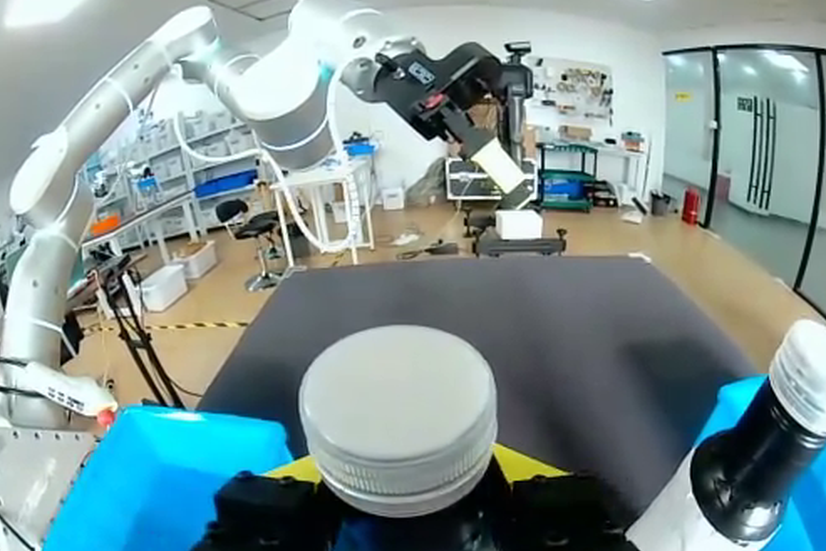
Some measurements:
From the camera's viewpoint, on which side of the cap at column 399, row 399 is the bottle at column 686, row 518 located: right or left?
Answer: right
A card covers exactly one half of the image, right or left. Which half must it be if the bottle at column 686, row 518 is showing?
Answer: left
